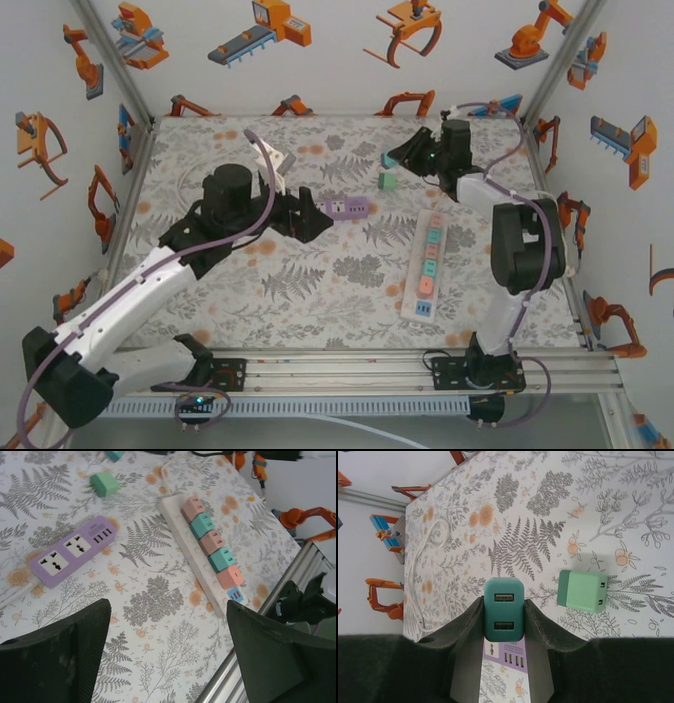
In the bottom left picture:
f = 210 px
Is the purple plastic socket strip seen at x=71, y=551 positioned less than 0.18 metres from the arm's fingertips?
No.
